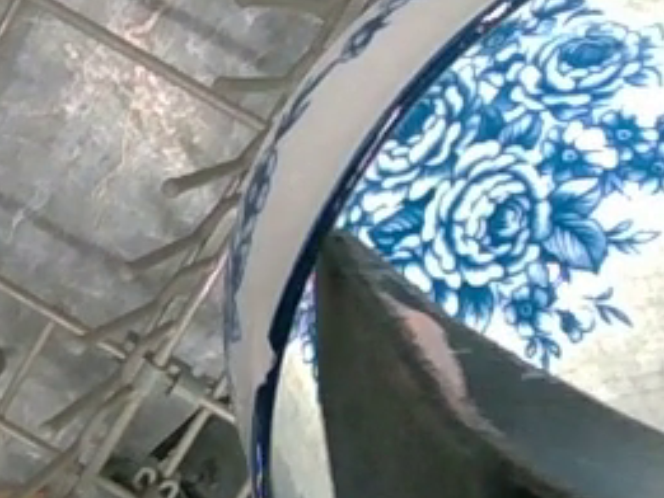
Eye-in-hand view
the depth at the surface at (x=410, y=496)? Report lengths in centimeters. 9.1cm
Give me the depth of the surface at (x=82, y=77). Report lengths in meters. 0.368m
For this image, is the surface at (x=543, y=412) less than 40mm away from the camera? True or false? false
